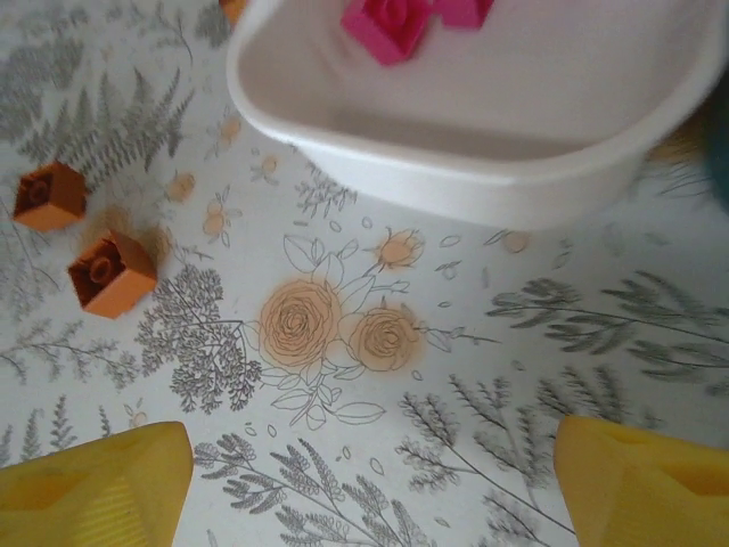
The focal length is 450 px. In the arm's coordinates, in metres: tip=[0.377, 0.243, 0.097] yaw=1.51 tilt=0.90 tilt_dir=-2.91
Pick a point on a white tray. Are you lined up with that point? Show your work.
White tray: pixel (478, 171)
Spot straight below the gripper: (445, 451)
Error right in the picture ≈ 0.029 m
Error up in the picture ≈ 0.068 m
Picture right, in the arm's axes = (cos(yaw), sin(yaw)) = (cos(1.51), sin(1.51)) = (0.061, 0.998)
Picture up, in the arm's axes = (-sin(yaw), cos(yaw)) = (-0.998, 0.061)
Move = error right · picture right + error up · picture up = 0.029 · (0.061, 0.998) + 0.068 · (-0.998, 0.061) = (-0.066, 0.033) m
Goal = tip + move = (0.377, 0.243) + (-0.066, 0.033) = (0.311, 0.276) m
Distance to move = √((-0.066)² + 0.033²) = 0.074 m
Lined up (within 0.02 m)? 0.074 ≥ 0.02, so no
